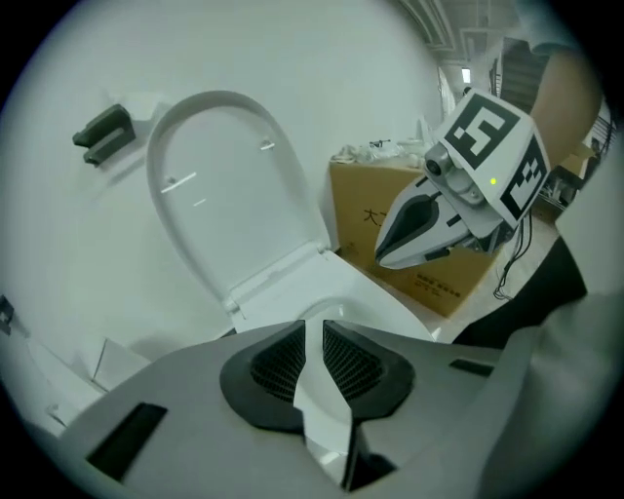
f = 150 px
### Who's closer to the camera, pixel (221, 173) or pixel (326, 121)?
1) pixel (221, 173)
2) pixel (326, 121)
1

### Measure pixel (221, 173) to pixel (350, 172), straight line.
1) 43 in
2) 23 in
2

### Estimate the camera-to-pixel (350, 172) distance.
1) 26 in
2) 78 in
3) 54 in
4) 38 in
1

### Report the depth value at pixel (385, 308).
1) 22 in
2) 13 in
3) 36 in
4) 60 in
2

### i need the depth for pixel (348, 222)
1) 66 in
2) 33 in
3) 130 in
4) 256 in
2

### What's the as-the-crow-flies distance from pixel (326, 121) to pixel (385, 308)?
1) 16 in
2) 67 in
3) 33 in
3

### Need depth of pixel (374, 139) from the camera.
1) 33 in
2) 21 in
1

